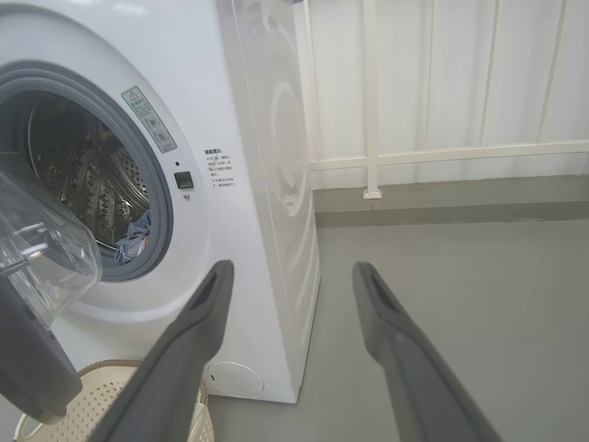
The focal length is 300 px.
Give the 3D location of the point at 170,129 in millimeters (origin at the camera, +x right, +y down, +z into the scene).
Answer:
(-147, -108, 345)

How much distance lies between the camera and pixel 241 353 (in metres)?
0.482

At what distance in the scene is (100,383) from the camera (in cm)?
52.4

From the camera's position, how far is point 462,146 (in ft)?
3.121

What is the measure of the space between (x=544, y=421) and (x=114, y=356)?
0.742 metres

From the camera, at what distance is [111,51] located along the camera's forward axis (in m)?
0.311

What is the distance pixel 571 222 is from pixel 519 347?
22.59 inches

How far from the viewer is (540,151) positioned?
954mm

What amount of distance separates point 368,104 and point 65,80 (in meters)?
0.712

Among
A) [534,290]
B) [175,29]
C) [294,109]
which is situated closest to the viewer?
[175,29]

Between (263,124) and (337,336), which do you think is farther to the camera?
(337,336)

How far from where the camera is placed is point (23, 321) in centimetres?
19.9

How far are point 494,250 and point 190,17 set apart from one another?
3.001 feet

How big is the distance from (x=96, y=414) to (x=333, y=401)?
0.427m

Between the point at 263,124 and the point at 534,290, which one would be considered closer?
the point at 263,124

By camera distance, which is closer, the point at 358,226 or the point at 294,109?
the point at 294,109

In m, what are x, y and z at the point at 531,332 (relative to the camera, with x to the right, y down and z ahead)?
(0.471, 0.222, 0.603)

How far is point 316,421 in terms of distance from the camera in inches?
20.23

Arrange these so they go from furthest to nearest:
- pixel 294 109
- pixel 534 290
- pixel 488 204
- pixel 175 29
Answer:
pixel 488 204, pixel 534 290, pixel 294 109, pixel 175 29

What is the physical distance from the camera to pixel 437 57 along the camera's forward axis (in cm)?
83.6

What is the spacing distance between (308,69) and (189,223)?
0.622 m

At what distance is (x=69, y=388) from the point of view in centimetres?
21.4

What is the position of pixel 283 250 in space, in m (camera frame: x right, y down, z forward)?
(-0.019, 0.044, 0.440)
